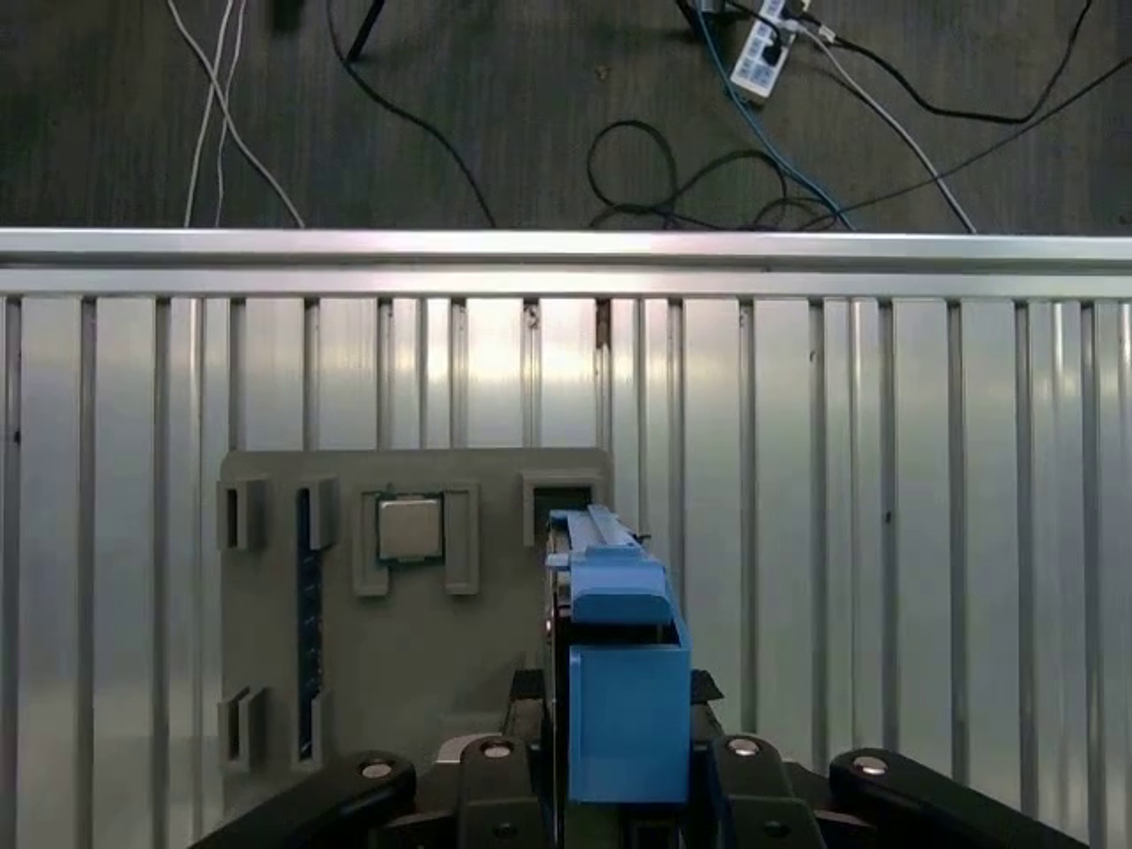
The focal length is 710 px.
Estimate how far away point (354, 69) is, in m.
1.232
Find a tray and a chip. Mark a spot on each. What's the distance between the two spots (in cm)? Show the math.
Tray: pixel (266, 618), depth ~ 36.8 cm
Chip: pixel (409, 529), depth ~ 36.3 cm
Gap in the image plane ~ 9.1 cm
Depth gap = 36.8 - 36.3 = 0.5 cm
Straight-line distance = sqrt(gap in the image plane**2 + depth gap**2) = sqrt(9.1**2 + 0.5**2) = 9.1 cm
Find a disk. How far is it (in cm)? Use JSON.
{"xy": [612, 673], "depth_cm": 11.8}
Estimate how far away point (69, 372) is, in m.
0.376
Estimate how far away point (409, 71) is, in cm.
123.4
